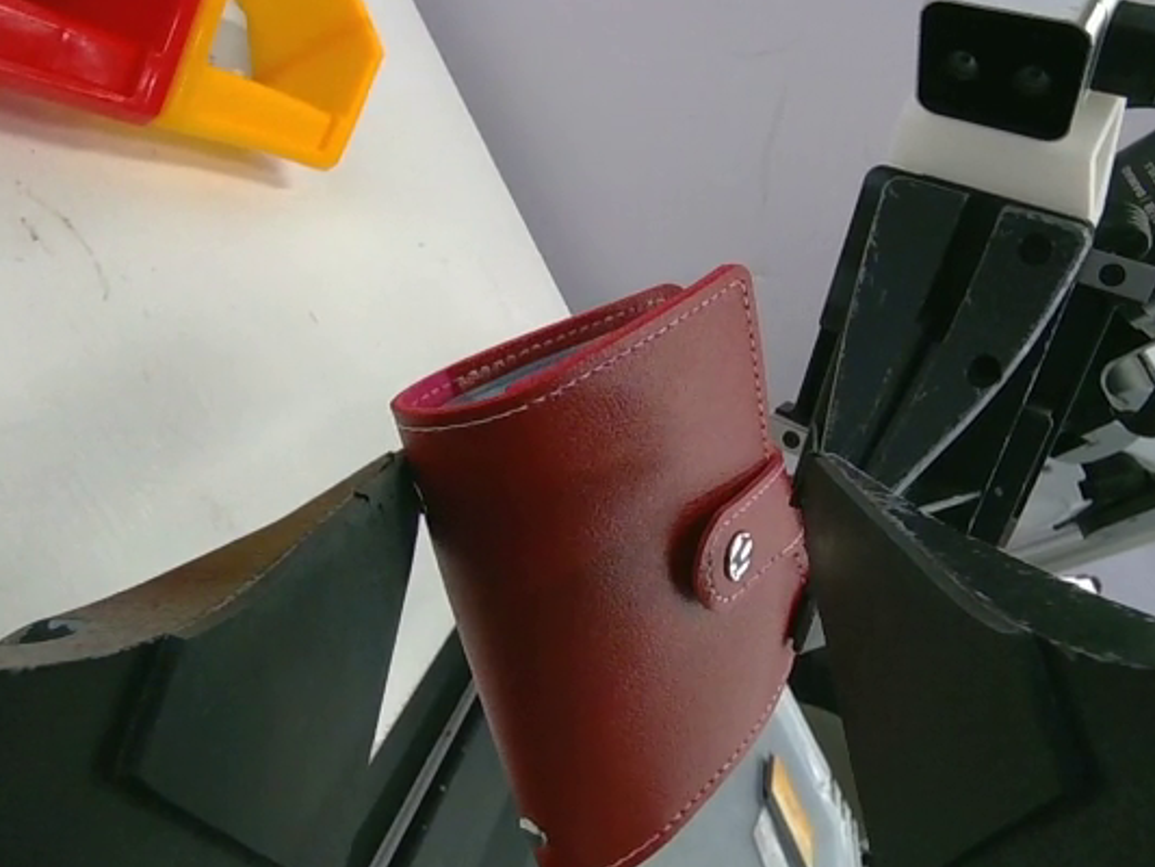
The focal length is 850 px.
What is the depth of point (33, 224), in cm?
29.2
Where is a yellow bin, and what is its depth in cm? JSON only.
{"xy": [315, 44], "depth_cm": 42.7}
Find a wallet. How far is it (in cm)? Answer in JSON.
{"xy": [599, 467], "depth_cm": 14.1}
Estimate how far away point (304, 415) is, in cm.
38.7
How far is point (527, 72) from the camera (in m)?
0.788
